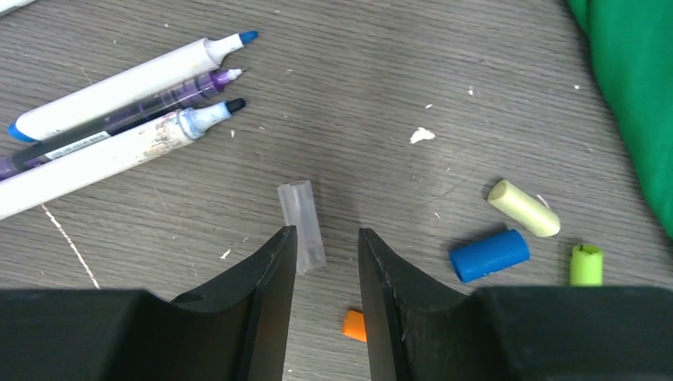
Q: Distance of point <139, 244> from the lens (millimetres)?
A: 164mm
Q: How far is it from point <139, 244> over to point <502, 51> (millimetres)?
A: 184mm
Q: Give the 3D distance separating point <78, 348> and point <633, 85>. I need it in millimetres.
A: 179mm
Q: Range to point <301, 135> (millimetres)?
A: 150mm
